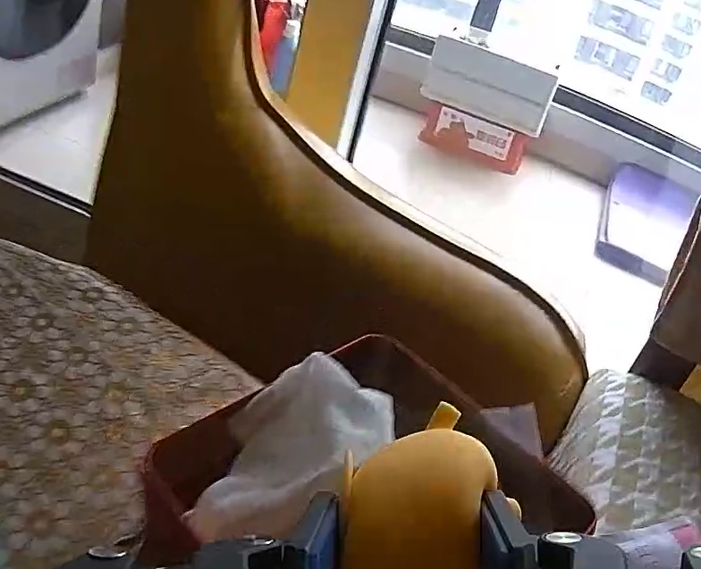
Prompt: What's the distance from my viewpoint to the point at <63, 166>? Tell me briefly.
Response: I'd say 1.63 metres.

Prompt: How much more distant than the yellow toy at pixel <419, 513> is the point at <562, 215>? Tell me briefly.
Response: Looks like 1.86 metres.

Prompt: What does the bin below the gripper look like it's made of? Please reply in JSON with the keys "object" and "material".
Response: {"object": "bin", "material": "probably plastic"}

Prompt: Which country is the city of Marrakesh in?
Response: Morocco

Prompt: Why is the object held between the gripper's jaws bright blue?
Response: It isn't blue; it's yellow.

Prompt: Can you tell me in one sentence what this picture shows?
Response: A gripper holds a rounded yellow object over a dark red bin with white crumpled material in it, next to a curved brown armrest or seat side, with a bright window area behind.

